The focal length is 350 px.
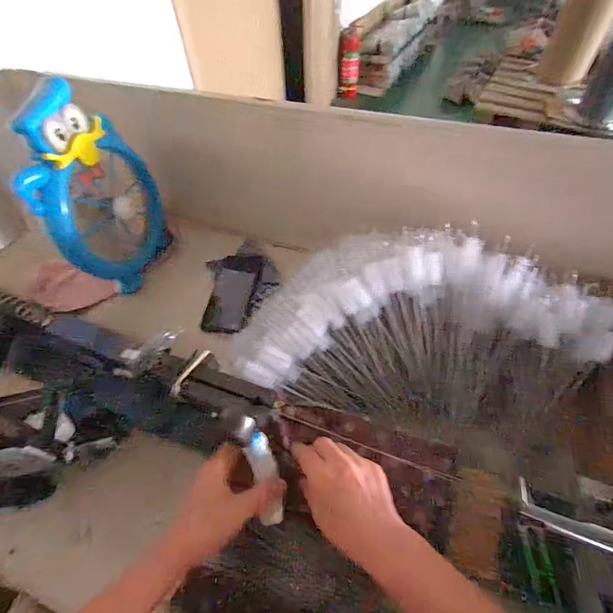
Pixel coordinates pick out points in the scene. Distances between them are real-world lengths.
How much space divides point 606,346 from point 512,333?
0.368ft

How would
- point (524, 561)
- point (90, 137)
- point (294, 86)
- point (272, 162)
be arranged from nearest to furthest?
point (524, 561) < point (90, 137) < point (272, 162) < point (294, 86)

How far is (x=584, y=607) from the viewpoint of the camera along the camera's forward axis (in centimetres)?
30.9

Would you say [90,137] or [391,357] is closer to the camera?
[391,357]

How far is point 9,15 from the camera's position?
0.76 meters

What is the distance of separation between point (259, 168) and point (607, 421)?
2.402 ft

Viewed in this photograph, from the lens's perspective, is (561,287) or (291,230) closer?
(561,287)

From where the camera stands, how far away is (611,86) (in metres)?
1.93

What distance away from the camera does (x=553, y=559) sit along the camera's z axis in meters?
0.34

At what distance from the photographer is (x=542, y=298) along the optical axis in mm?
432

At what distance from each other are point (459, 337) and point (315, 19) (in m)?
2.25

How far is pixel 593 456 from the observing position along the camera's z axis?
379 millimetres

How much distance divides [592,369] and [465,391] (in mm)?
152

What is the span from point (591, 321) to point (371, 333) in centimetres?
28.4

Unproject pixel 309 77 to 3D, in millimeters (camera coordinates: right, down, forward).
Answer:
(19, -1388, 2133)

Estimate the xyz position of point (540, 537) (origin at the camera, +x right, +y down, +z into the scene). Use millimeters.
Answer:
(237, 234, 347)

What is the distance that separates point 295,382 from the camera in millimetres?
446

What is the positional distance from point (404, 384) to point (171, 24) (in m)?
1.51

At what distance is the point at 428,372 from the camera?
45.7cm

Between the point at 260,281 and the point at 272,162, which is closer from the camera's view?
the point at 260,281

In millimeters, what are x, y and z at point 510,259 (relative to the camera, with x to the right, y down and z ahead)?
(250, -57, 424)

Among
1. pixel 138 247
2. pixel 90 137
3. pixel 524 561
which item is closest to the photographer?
pixel 524 561

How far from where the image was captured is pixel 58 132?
48.3 centimetres
